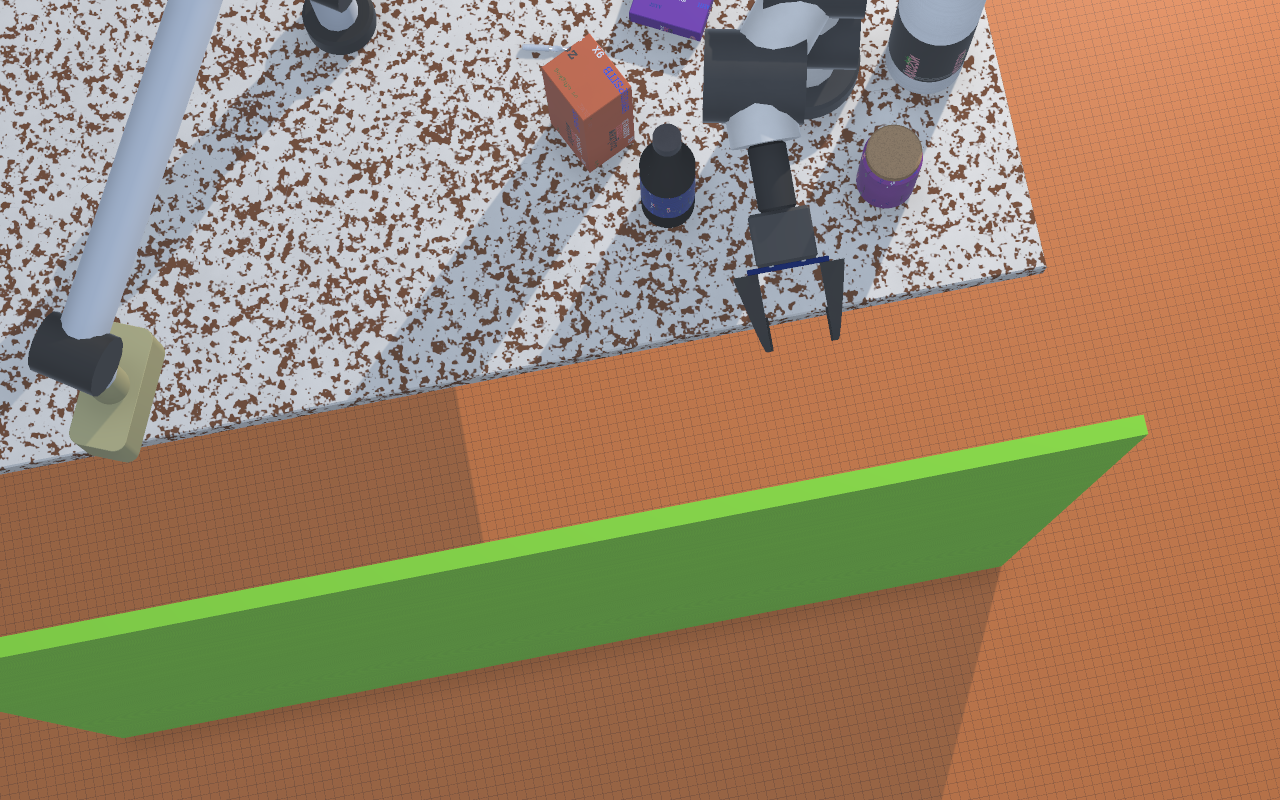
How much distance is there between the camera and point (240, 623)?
2291 millimetres

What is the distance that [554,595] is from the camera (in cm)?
256.4

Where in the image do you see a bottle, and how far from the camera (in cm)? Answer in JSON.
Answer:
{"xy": [667, 178], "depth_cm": 235.5}

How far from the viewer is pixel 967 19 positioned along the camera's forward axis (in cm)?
232.4

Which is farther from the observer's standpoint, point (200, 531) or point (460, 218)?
point (200, 531)

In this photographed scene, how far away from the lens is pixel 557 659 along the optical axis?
3218 millimetres

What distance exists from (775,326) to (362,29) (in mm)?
985

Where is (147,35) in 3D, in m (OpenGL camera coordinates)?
(-0.562, 0.416, -2.566)

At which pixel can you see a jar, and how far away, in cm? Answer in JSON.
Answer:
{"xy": [889, 166], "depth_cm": 240.3}

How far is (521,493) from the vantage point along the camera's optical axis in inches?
128.61

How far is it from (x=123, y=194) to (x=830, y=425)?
1425mm

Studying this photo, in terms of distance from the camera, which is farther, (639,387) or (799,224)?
(639,387)

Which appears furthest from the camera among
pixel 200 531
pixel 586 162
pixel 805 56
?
pixel 200 531

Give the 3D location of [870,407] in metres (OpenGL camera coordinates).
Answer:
(0.336, -0.011, -3.284)

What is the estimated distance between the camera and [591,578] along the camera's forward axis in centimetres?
248.0

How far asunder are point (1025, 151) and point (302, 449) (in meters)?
1.159

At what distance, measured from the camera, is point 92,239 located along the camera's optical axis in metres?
2.109

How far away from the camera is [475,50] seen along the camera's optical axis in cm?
255.6

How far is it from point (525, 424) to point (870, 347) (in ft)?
1.700
